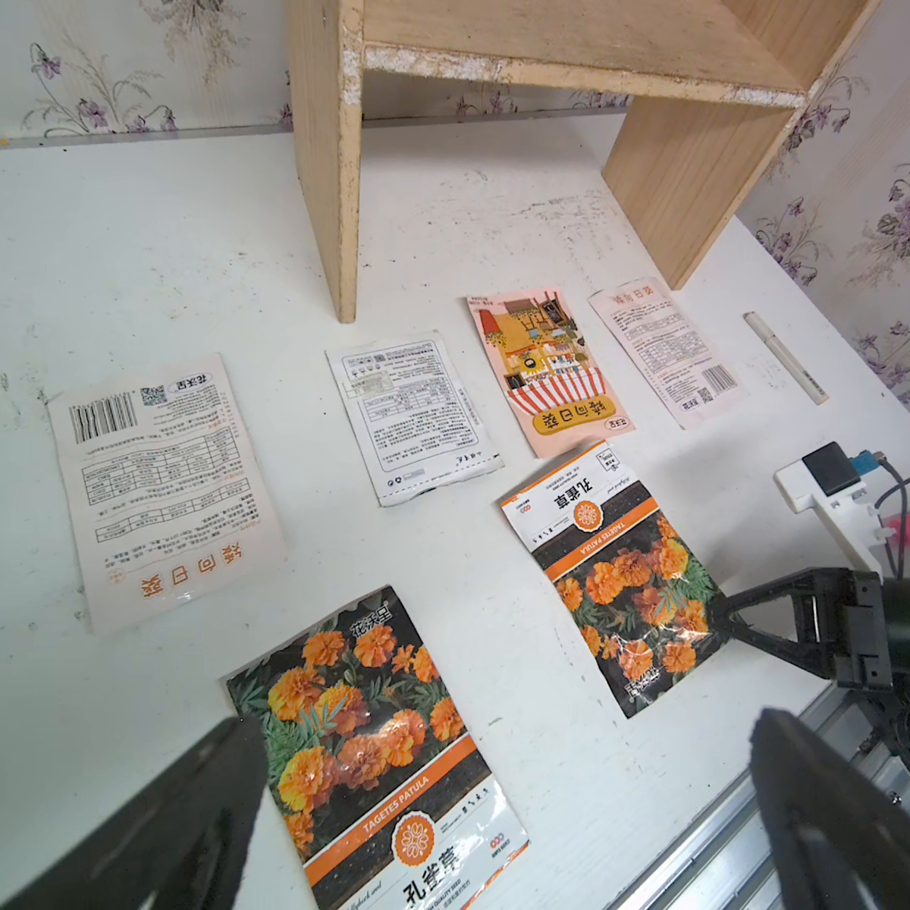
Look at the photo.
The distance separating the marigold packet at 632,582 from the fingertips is 34 cm.
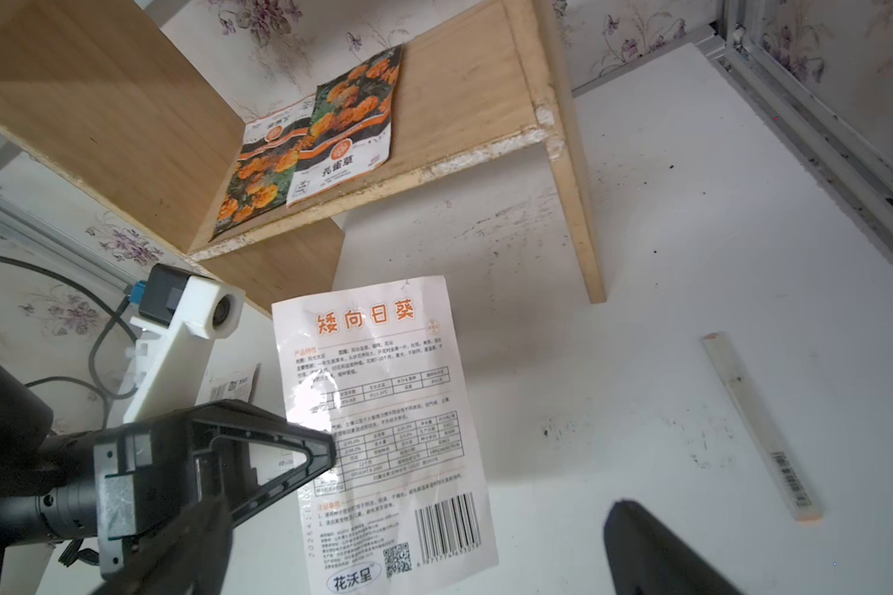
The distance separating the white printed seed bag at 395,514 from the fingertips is 15 cm.
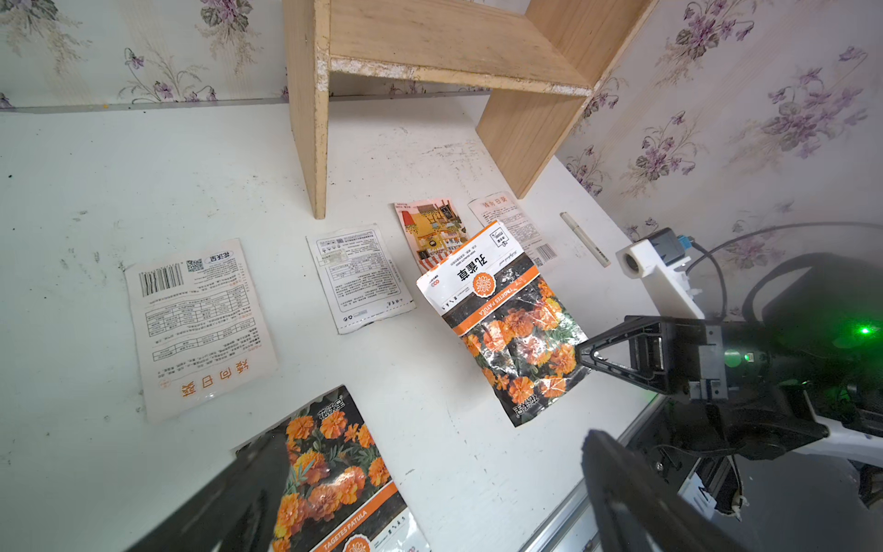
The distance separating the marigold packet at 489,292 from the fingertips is 22 cm.
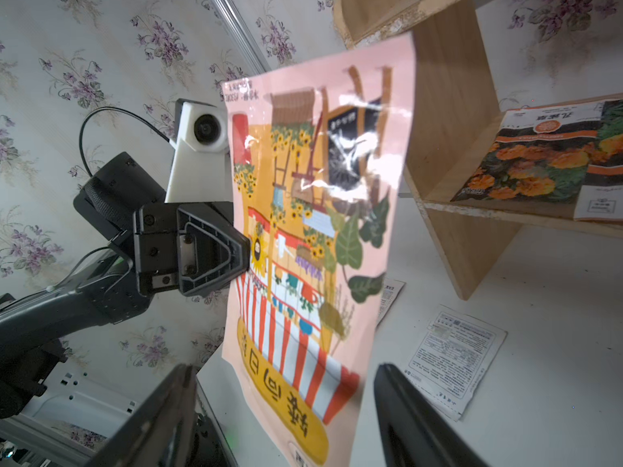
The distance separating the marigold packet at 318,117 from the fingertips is 9 cm.
